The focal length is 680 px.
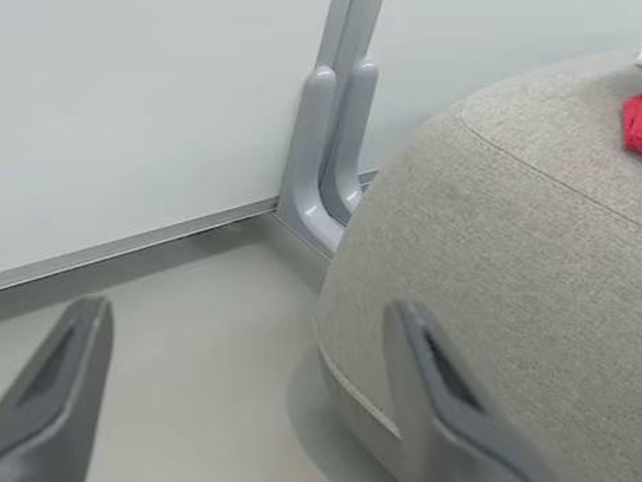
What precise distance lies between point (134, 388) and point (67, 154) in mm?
224

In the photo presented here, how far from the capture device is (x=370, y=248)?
0.493 m

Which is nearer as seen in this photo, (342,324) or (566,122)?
(566,122)

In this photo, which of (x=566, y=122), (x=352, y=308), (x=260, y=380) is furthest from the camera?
(x=260, y=380)

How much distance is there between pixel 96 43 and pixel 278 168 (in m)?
0.291

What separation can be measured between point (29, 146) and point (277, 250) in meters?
0.378

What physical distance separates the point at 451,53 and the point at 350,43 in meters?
0.196

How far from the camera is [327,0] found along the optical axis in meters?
0.681

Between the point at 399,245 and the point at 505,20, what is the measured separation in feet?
1.869

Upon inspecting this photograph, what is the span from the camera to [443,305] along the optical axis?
0.444 metres

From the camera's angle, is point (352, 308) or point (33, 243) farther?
point (33, 243)

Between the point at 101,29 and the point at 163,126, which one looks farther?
the point at 163,126

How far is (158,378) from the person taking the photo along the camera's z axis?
0.630 metres

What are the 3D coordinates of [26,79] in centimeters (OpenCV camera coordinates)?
(-22.4, -12.5, 49.8)

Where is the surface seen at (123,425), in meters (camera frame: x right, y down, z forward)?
(-0.173, 0.164, 0.573)

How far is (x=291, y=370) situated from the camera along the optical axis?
0.687m

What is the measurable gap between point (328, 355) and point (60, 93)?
30.1 centimetres

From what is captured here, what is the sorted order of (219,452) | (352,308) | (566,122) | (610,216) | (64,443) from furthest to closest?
1. (219,452)
2. (352,308)
3. (566,122)
4. (610,216)
5. (64,443)

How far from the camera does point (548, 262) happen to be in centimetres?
40.3

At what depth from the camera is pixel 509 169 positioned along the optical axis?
431 millimetres

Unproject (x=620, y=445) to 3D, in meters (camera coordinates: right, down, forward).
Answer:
(0.165, 0.113, 0.384)

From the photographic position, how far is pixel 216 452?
1.902 ft

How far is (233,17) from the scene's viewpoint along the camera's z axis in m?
0.609
